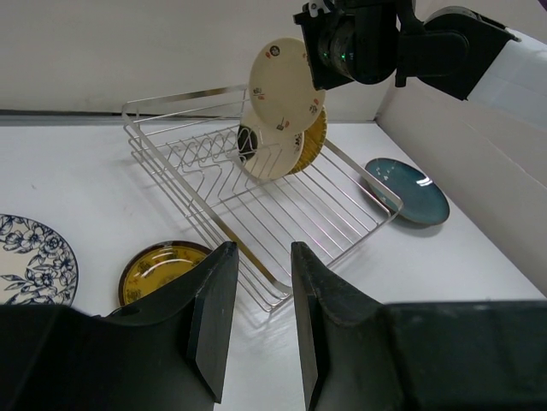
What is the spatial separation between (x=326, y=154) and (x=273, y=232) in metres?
0.31

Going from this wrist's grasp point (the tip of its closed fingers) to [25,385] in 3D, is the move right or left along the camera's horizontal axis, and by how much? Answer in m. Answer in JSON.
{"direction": "left", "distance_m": 0.018}

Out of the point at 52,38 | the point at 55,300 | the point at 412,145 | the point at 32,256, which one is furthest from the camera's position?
the point at 412,145

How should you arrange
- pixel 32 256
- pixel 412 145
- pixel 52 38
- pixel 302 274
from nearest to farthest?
pixel 302 274, pixel 32 256, pixel 52 38, pixel 412 145

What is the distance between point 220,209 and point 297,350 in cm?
26.7

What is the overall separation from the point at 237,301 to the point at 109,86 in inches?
18.68

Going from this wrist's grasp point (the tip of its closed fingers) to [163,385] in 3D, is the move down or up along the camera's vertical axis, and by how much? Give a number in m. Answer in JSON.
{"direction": "down", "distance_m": 0.017}

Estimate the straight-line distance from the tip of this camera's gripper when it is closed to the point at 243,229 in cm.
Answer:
42.6

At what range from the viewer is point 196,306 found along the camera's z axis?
0.264ft

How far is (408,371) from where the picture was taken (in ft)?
0.10

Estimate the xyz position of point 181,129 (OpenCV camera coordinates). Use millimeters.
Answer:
(-201, -172, 712)

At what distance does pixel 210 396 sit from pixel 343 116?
38.64 inches

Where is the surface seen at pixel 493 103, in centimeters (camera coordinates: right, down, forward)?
(18.9, -9.3, 28.7)

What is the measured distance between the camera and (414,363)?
0.100ft

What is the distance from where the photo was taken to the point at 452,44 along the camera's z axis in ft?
0.87

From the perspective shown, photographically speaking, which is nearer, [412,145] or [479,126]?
[479,126]

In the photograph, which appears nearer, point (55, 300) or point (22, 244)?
point (55, 300)

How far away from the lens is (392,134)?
3.394ft

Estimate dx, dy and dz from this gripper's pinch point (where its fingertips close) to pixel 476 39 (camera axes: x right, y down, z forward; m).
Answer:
(0.167, -0.153, 0.115)

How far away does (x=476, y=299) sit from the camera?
625mm

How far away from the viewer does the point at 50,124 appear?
23.63 inches

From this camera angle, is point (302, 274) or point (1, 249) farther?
point (1, 249)

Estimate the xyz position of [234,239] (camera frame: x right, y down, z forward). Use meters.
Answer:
(-0.052, 0.036, 0.424)

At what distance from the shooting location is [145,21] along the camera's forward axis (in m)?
0.58

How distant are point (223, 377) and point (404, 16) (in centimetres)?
29.7

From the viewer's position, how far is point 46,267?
411 millimetres

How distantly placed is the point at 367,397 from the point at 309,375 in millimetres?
43
